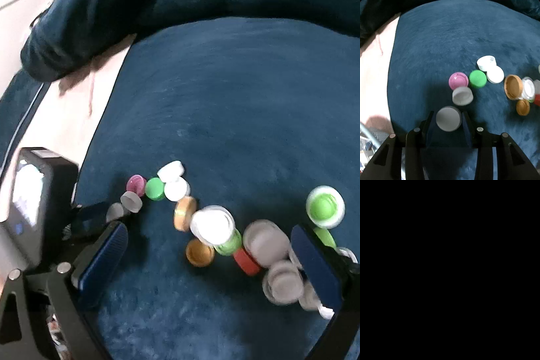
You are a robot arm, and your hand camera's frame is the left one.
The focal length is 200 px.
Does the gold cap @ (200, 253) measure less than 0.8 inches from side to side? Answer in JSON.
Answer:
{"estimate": false}
